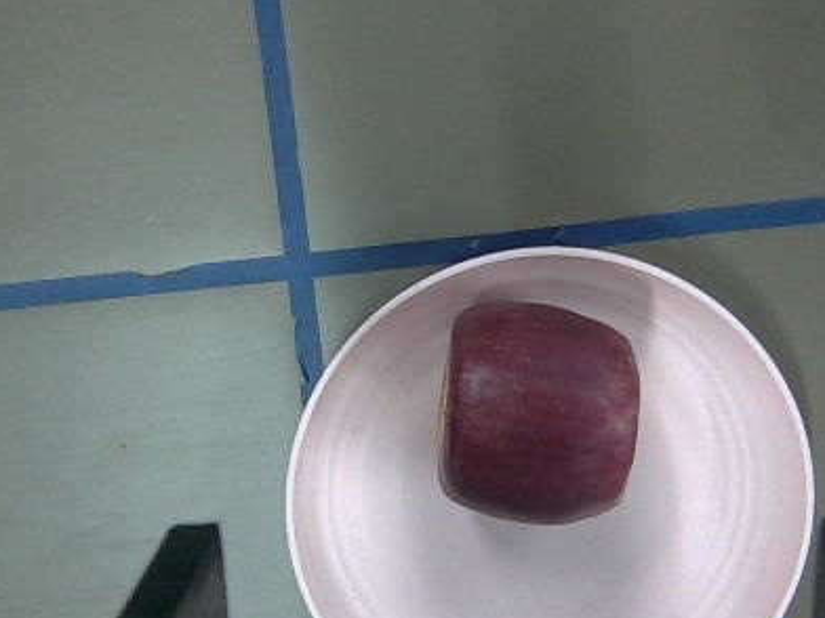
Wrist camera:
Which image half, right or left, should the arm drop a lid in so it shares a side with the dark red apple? right
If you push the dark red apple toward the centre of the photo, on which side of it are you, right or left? right
